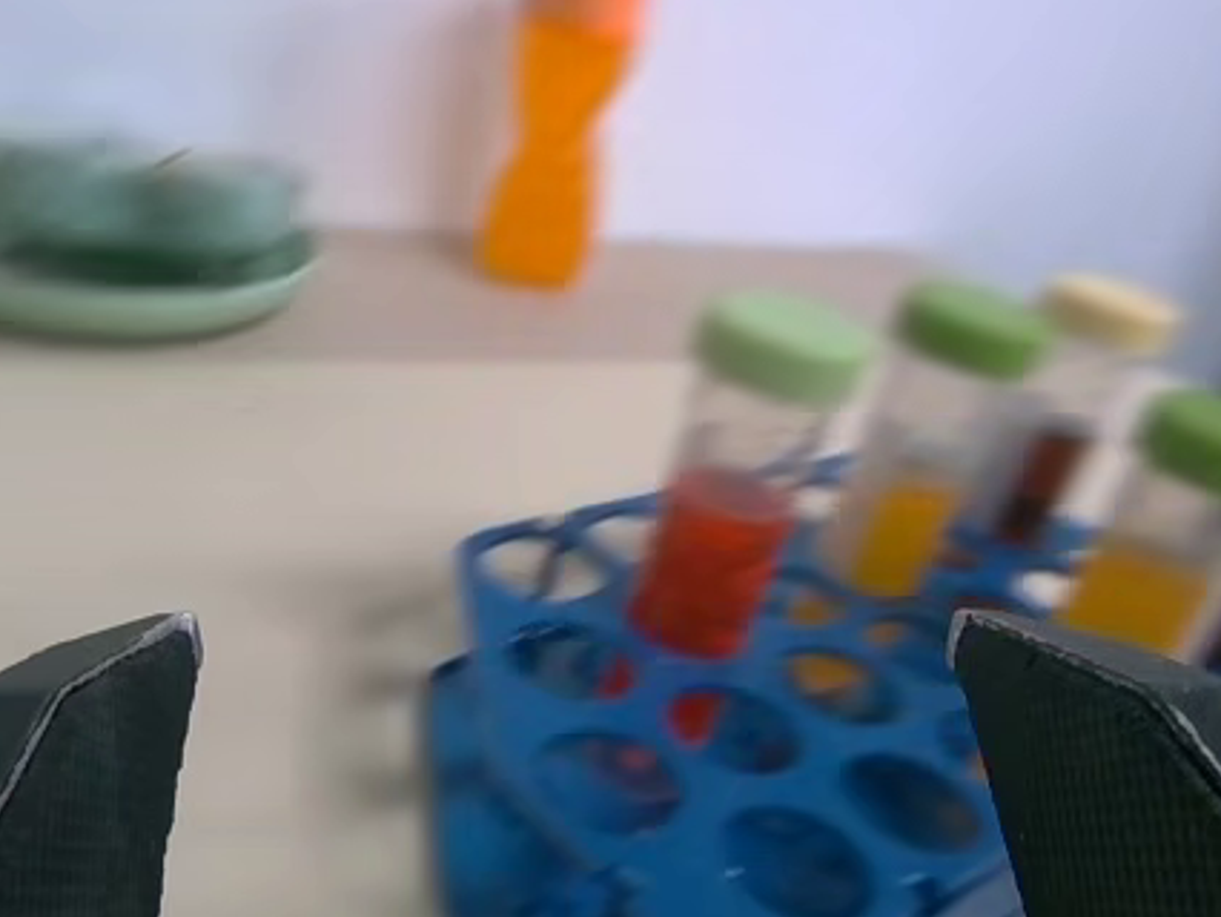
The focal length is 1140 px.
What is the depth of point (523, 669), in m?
0.251
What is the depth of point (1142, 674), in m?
0.078
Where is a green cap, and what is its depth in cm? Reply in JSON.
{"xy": [781, 348], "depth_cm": 21.3}
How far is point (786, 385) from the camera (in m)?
0.216
